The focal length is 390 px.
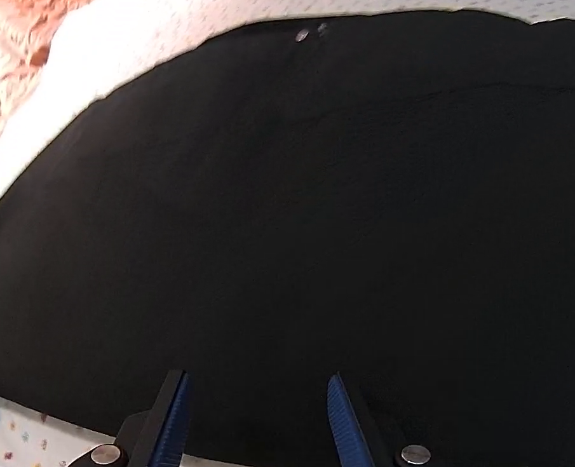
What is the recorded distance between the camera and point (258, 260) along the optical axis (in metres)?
0.201

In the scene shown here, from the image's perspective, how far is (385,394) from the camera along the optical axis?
0.149 metres

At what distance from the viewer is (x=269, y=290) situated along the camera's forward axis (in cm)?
19.1

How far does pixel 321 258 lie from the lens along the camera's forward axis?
18.8cm

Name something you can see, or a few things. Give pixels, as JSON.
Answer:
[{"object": "black garment", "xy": [328, 208]}, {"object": "orange blanket", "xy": [21, 27]}]

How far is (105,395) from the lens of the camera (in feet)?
0.648
